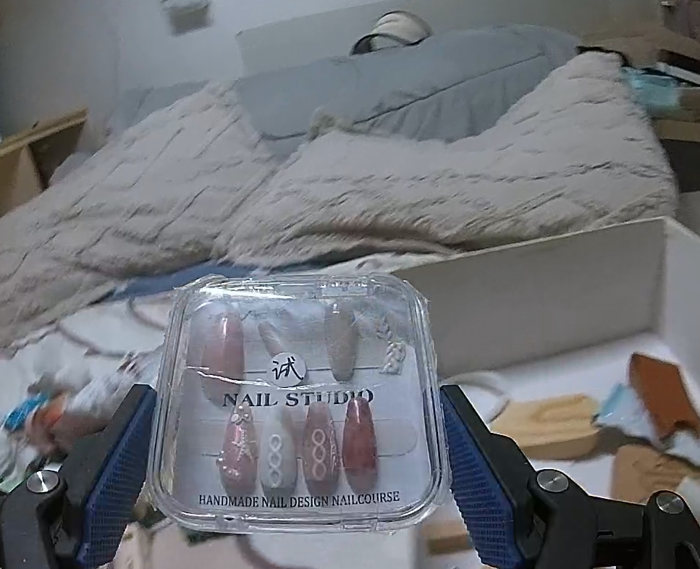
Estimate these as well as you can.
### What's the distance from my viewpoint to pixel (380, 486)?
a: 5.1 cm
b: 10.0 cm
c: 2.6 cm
b

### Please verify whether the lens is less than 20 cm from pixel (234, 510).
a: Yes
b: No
a

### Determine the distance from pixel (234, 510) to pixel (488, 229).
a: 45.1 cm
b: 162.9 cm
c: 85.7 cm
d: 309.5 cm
a

